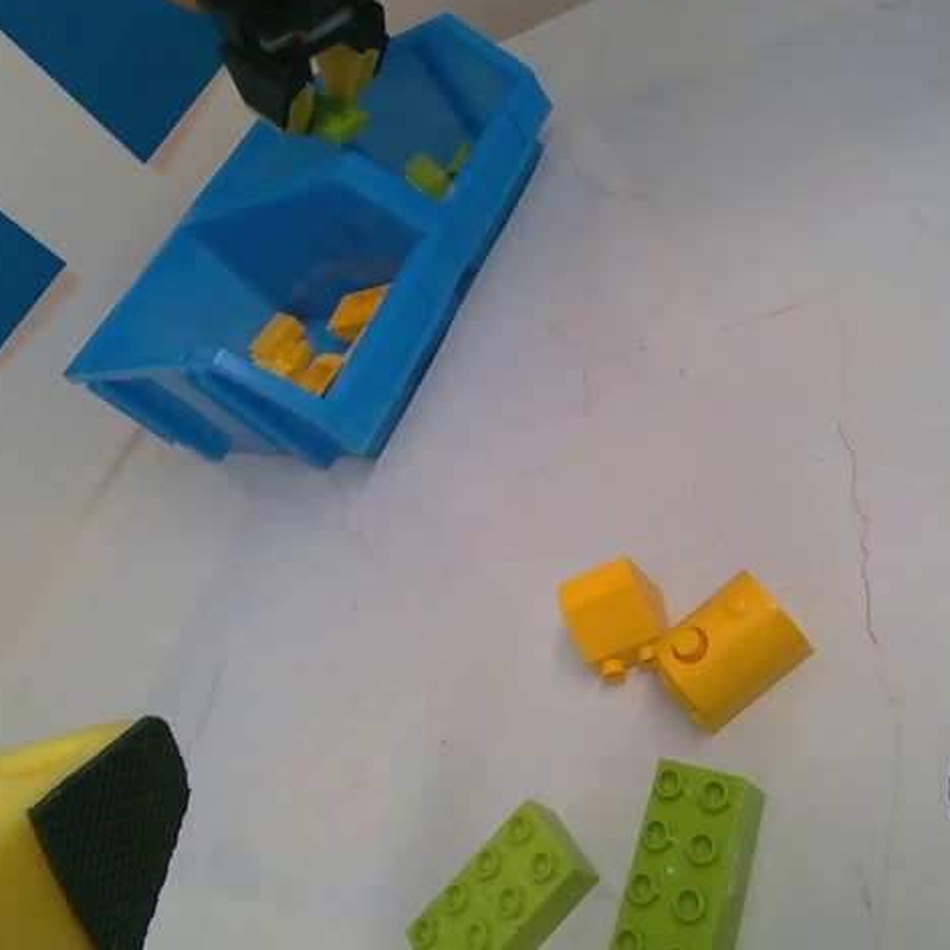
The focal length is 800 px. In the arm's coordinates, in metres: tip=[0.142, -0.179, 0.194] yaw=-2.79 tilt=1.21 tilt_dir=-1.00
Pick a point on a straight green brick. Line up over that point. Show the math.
Straight green brick: at (686, 860)
Going straight down, the gripper lands: below the picture
Offset right in the picture ~ -0.054 m
Offset up in the picture ~ 0.030 m
Picture right, in the arm's axes = (cos(yaw), sin(yaw)) = (cos(-2.79), sin(-2.79)) = (-0.939, -0.344)
Picture up, in the arm's axes = (-sin(yaw), cos(yaw)) = (0.344, -0.939)
Move = offset right * picture right + offset up * picture up = -0.054 * (-0.939, -0.344) + 0.030 * (0.344, -0.939) = (0.061, -0.010) m
Goal = tip + move = (0.142, -0.179) + (0.061, -0.010) = (0.203, -0.189) m
Length of the move = sqrt(0.061**2 + (-0.010)**2) = 0.062 m
Lined up before moving (within 0.02 m)? 0.062 >= 0.02, so no
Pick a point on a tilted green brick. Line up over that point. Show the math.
Tilted green brick: at (503, 884)
Going straight down, the gripper lands: below the picture
Offset right in the picture ~ -0.121 m
Offset up in the picture ~ 0.031 m
Picture right, in the arm's axes = (cos(yaw), sin(yaw)) = (cos(-2.79), sin(-2.79)) = (-0.939, -0.344)
Picture up, in the arm's axes = (-sin(yaw), cos(yaw)) = (0.344, -0.939)
Move = offset right * picture right + offset up * picture up = -0.121 * (-0.939, -0.344) + 0.031 * (0.344, -0.939) = (0.124, 0.013) m
Goal = tip + move = (0.142, -0.179) + (0.124, 0.013) = (0.266, -0.166) m
Length of the move = sqrt(0.124**2 + 0.013**2) = 0.125 m
Lined up before moving (within 0.02 m)? 0.125 >= 0.02, so no
